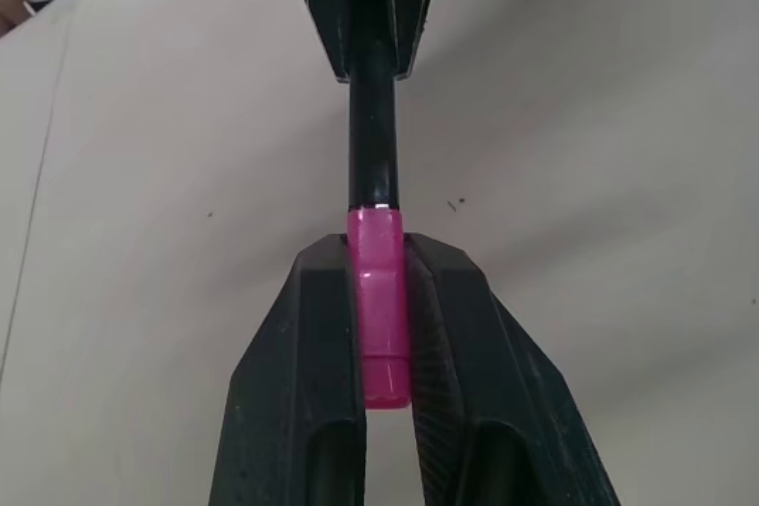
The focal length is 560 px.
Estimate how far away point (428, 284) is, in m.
0.078
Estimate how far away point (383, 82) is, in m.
0.110
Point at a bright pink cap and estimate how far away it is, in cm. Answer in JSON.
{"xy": [374, 227], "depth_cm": 9.4}
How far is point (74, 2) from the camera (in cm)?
55.5
